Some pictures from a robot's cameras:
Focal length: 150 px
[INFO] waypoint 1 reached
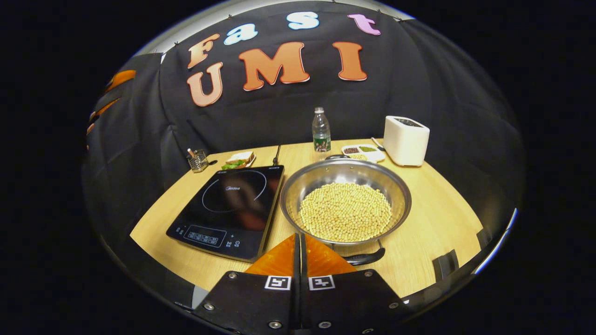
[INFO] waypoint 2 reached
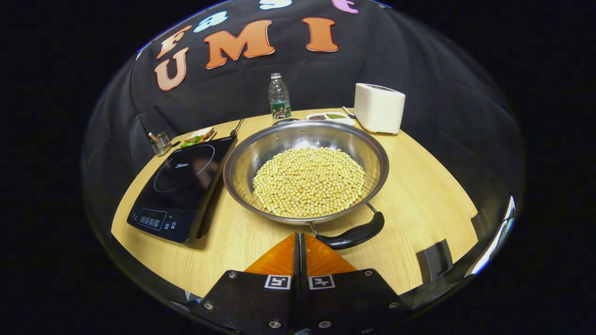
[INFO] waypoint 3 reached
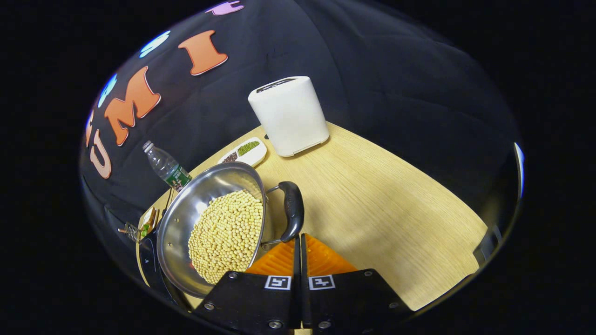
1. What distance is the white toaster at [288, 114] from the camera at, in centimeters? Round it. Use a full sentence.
The range from the camera to the white toaster at [288, 114] is 24 cm.
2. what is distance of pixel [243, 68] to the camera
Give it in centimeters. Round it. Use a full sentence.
Judging by eye, pixel [243, 68] is 46 cm from the camera.
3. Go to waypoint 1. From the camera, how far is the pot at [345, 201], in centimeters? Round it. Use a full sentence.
Relative to the camera, the pot at [345, 201] sits at a depth of 33 cm.
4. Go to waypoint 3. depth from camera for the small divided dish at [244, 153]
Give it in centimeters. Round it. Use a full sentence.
The z-distance from the camera to the small divided dish at [244, 153] is 40 cm.
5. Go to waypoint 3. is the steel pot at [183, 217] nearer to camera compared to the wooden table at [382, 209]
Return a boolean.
false
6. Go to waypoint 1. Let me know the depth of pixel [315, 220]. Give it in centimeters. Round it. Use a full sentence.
The range from the camera to pixel [315, 220] is 30 cm.
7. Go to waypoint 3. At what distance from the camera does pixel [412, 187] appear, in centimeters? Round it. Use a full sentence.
In camera coordinates, pixel [412, 187] has a depth of 17 cm.
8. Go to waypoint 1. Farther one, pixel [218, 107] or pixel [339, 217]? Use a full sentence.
Comparing how far pixel [218, 107] and pixel [339, 217] are from the camera, the farther is pixel [218, 107].
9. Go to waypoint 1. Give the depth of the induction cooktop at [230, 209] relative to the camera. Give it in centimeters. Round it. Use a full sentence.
Along the camera's viewing axis, the induction cooktop at [230, 209] is 30 cm out.
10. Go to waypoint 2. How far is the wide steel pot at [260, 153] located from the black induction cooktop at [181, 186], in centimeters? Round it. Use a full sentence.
Between the wide steel pot at [260, 153] and the black induction cooktop at [181, 186], the distance is 19 cm.
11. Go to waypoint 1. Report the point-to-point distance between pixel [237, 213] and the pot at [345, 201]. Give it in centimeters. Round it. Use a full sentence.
The actual distance between pixel [237, 213] and the pot at [345, 201] is close to 25 cm.
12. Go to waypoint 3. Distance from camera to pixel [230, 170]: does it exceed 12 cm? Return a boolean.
true
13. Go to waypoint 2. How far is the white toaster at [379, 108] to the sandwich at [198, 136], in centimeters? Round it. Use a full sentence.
Measured point to point, the white toaster at [379, 108] and the sandwich at [198, 136] are 64 cm apart.
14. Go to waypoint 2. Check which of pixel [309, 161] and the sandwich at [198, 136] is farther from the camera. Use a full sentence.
Seen from the camera, of pixel [309, 161] and the sandwich at [198, 136] the further one is the sandwich at [198, 136].
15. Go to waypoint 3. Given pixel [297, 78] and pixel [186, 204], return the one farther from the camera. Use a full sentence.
As for pixel [297, 78] and pixel [186, 204], the farther away is pixel [186, 204].
